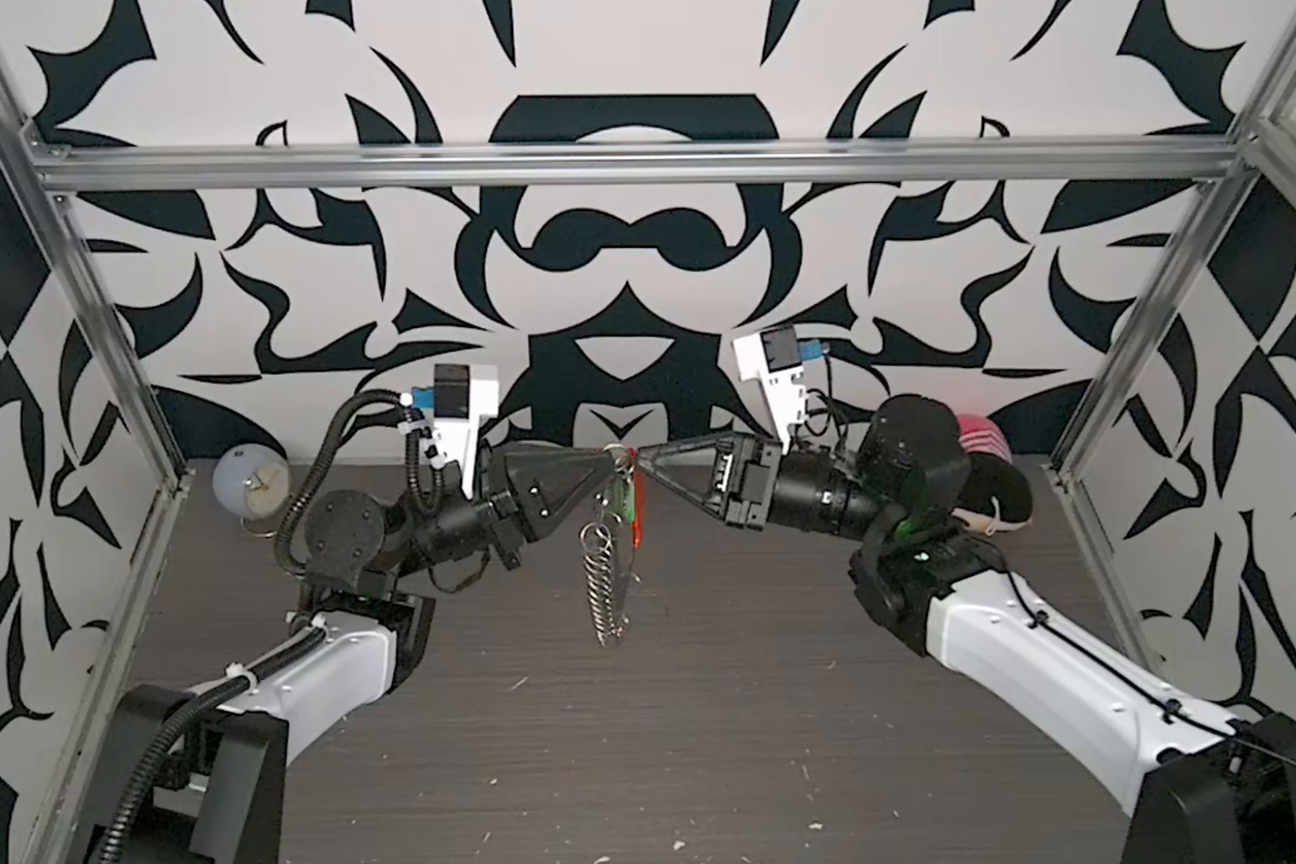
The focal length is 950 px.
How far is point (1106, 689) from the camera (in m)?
0.53
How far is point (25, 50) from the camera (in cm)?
89.0
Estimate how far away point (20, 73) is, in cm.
90.2
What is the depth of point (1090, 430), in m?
1.22
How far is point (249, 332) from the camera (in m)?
1.14
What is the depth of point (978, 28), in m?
0.88
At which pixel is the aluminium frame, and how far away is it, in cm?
(70, 164), 95.1 cm
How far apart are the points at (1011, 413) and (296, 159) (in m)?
0.92
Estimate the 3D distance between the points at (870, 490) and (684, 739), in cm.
41.8
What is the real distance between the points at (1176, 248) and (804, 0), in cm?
51.2
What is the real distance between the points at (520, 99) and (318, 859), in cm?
76.2
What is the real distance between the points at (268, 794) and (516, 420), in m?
0.80
